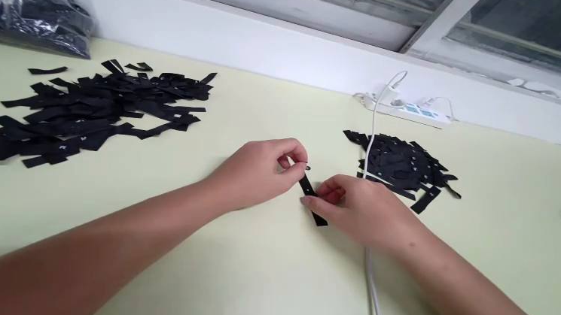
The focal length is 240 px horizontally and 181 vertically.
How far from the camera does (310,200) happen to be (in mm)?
304

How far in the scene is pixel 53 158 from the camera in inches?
10.38

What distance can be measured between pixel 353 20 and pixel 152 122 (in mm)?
560

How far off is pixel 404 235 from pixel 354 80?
1.628 feet

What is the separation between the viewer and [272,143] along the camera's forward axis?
26.1 centimetres

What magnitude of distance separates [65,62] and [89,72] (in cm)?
5.3

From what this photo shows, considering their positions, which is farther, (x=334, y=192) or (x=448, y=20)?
(x=448, y=20)

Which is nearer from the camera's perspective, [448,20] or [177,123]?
[177,123]

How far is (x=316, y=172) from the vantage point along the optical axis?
36.9 centimetres

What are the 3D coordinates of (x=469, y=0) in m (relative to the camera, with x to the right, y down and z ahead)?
(0.393, -0.429, 0.446)

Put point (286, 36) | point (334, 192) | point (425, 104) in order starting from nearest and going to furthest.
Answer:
point (334, 192), point (286, 36), point (425, 104)

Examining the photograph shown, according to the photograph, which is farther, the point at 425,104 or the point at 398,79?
the point at 425,104

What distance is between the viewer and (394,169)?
41.0 centimetres

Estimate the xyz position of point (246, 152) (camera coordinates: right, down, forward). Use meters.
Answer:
(-0.037, -0.008, 0.263)

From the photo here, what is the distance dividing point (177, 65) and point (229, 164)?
36.3 centimetres

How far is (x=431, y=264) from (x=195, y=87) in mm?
449

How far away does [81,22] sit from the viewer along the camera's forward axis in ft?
1.284

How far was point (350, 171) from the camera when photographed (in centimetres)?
38.9

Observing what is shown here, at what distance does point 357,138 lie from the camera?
457 millimetres

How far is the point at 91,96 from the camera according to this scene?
310 mm

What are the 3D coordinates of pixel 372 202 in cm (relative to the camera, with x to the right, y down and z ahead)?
(9.1, 5.7, 25.2)

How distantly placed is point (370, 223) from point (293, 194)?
10.8 cm

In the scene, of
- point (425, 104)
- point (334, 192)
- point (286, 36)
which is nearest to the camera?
point (334, 192)
